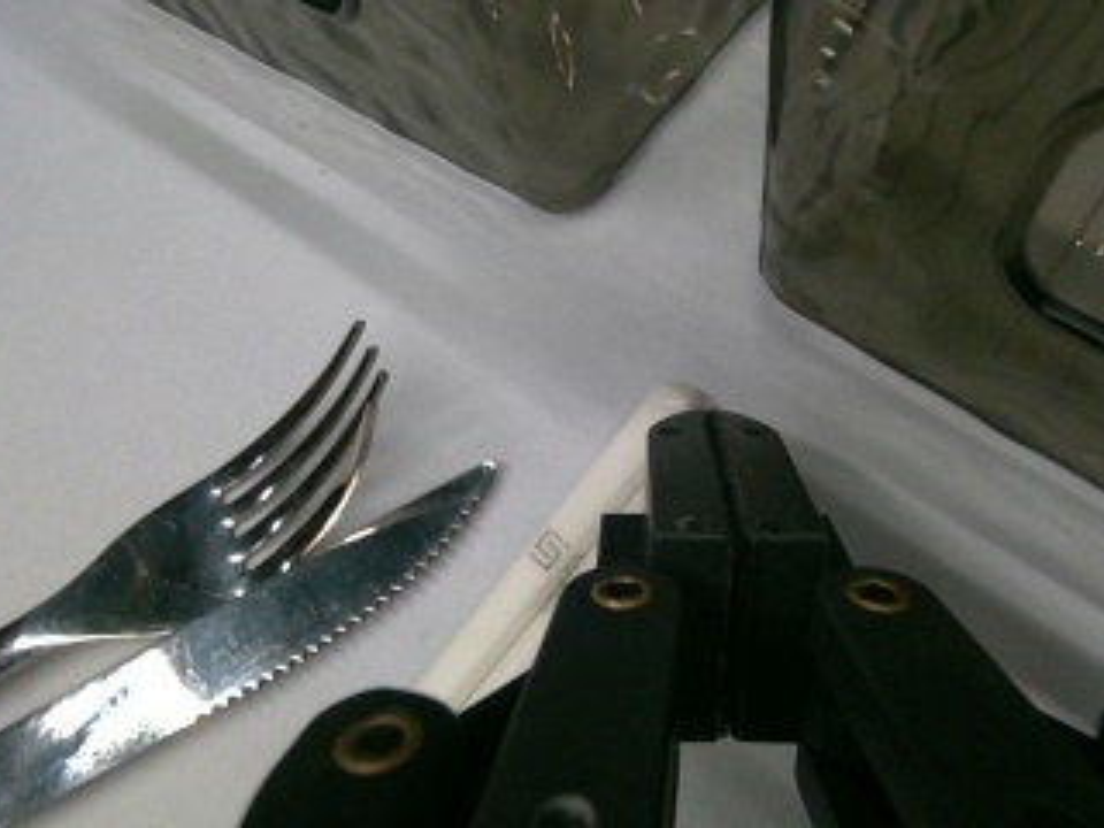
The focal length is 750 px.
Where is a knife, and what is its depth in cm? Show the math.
Position in the image: (257, 636)
Opposite edges: (188, 625), (230, 700)
Size in the image = √((230 - 188)² + (700 - 625)²) = 86 px
Physical size ≈ 1.3 cm
Distance from the camera = focal length · physical size / size in the image = 750 · 1.3 / 86 = 11.3 cm
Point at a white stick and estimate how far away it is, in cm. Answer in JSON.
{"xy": [526, 588], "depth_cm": 11.2}
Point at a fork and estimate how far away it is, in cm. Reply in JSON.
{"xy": [225, 533], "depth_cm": 11.9}
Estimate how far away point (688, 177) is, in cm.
13.7
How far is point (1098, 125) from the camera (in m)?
0.062
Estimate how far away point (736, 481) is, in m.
0.079
